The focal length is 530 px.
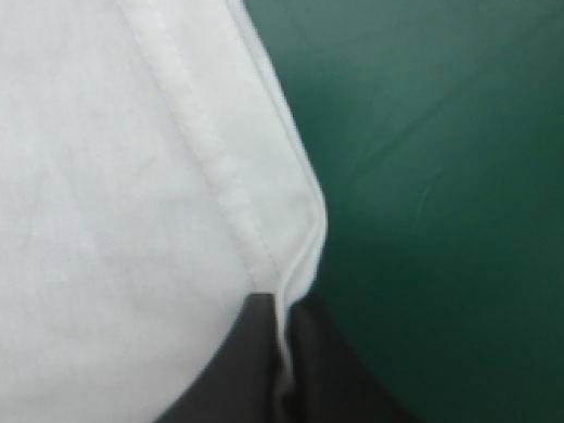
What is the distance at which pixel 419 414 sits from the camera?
0.411 feet

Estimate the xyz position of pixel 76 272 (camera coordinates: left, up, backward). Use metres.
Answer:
(0.047, -0.014, -0.124)

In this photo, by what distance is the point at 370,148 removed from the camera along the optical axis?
0.111m

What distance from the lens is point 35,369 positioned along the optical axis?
127mm

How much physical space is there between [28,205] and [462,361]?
103mm

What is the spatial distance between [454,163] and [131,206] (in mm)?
71

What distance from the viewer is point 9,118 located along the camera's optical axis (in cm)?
12.0

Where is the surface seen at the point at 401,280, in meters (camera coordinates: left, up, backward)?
(-0.026, -0.015, -0.117)

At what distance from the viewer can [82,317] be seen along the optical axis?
125 millimetres

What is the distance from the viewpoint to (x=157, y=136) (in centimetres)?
12.1

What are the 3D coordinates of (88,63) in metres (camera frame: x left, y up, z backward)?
(0.043, 0.033, -0.119)

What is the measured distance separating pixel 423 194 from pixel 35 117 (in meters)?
0.087

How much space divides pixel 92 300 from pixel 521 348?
0.318 feet

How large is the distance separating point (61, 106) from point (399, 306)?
8.7 cm

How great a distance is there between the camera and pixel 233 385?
0.081 meters

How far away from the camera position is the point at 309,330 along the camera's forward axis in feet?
0.323

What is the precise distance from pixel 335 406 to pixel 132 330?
0.065 metres

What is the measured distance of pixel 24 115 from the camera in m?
0.120
